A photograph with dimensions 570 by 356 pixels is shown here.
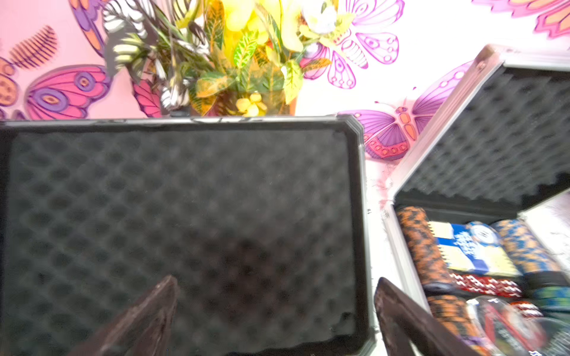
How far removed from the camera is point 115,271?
0.191m

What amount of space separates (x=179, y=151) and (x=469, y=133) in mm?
328

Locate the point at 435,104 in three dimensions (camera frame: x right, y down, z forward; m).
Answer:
(0.308, -0.126, 0.384)

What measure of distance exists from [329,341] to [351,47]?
40.5cm

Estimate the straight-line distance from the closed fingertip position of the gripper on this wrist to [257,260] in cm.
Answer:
10.7

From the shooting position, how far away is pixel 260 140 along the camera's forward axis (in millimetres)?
194

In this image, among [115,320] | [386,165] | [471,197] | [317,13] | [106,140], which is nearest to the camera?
[115,320]

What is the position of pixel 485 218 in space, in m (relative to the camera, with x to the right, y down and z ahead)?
(0.324, 0.064, 0.308)

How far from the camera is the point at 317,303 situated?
194 millimetres

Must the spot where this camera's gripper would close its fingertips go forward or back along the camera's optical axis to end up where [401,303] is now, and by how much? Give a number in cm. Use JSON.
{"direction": "back", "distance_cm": 1.9}

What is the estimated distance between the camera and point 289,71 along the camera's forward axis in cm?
25.0

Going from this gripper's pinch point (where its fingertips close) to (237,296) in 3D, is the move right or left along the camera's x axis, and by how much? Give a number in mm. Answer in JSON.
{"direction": "left", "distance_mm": 38}

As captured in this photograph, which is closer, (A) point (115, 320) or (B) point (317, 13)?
(A) point (115, 320)

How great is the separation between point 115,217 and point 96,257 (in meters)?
0.040

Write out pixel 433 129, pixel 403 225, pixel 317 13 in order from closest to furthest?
pixel 433 129, pixel 317 13, pixel 403 225

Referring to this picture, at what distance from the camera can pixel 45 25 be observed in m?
0.274

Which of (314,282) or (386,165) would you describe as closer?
(314,282)

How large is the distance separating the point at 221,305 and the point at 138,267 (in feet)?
0.289

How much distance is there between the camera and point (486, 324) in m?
0.225

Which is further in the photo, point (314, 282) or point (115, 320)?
point (314, 282)

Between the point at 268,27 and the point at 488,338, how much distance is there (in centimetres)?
40.5

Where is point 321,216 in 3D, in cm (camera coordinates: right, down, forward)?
(4.6, 3.9, 19.9)

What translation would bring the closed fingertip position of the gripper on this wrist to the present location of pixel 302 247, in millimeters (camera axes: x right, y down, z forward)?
(26, 17, 103)

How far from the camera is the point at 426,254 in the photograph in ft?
0.849

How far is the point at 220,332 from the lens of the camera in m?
0.186

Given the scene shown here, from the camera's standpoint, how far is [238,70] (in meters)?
0.232

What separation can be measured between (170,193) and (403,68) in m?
0.421
